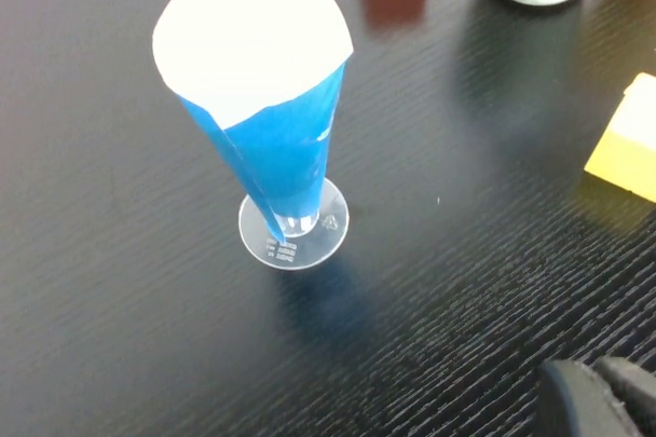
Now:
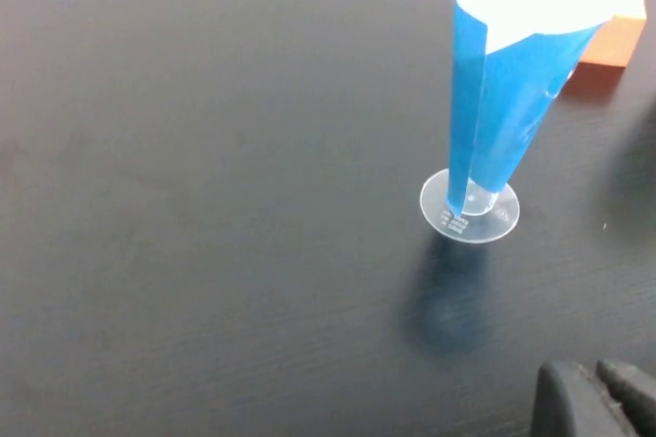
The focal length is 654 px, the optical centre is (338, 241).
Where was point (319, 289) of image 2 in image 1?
[155, 386]
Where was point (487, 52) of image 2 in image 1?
[222, 128]
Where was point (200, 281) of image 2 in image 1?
[18, 422]
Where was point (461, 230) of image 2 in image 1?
[291, 257]
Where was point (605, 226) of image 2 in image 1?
[439, 199]
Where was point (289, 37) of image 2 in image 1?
[40, 55]
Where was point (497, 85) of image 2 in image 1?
[254, 151]
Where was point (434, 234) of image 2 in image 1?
[267, 269]
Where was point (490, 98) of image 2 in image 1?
[254, 160]
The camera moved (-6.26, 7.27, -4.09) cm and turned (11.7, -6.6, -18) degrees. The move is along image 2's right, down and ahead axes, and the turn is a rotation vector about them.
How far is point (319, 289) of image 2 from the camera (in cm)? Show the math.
Match in image 1: (155, 386)
Lens distortion: small
With the camera's turn undone = (155, 386) rotated by (-11.7, 6.6, 18) degrees = (167, 470)
Parallax in y = 470 - 289 = 181 px
Pixels from centre = 470 - 241 = 229 px
Depth = (focal length * move down - pixels from centre * move ahead) / parallax = (654 * 7.27 - 229 * (-4.09)) / 181 = (4754.58 - (-936.61)) / 181 = 5691.19 / 181 = 31.4 cm
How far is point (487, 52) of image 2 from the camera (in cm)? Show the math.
Match in image 1: (222, 128)
Lens distortion: small
With the camera's turn undone = (222, 128) rotated by (-11.7, 6.6, 18) degrees = (318, 243)
Parallax in y = 243 - 52 = 191 px
Pixels from centre = 243 - 241 = 2 px
Depth = (focal length * move down - pixels from centre * move ahead) / parallax = (654 * 7.27 - 2 * (-4.09)) / 191 = (4754.58 - (-8.18)) / 191 = 4762.76 / 191 = 24.9 cm
